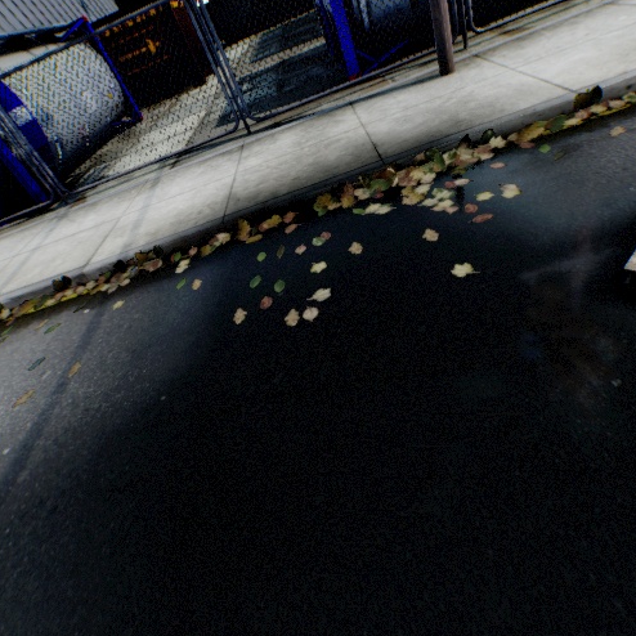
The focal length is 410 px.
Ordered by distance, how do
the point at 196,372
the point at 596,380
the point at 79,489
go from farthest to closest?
the point at 196,372 > the point at 79,489 > the point at 596,380

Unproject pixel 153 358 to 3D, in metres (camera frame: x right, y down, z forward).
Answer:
(-1.35, 0.32, 3.36)

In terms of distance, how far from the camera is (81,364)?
3.62 metres

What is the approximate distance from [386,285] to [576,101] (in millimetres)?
2816

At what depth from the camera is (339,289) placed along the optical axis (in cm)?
322

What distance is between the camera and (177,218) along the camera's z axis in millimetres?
5050

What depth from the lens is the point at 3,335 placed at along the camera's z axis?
4.63 meters

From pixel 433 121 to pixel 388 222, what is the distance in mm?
1757

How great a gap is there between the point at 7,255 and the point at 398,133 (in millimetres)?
6247

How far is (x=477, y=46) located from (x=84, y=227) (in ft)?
22.0

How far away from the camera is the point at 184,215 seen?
5027 millimetres

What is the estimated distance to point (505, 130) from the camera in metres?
4.04

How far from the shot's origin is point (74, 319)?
14.3ft

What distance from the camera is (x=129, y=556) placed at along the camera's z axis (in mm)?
2164

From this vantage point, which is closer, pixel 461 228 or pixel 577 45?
pixel 461 228

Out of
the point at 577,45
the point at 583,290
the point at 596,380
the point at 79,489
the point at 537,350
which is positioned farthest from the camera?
the point at 577,45

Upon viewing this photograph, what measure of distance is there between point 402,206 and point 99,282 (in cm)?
355

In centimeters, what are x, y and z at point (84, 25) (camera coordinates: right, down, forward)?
(-680, -854, 1125)

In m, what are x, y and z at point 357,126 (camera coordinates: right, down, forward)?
(0.52, -2.56, 5.34)

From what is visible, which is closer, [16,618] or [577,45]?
[16,618]

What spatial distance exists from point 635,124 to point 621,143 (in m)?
0.36

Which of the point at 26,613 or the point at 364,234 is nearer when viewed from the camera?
the point at 26,613

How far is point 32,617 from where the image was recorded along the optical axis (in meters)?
2.10
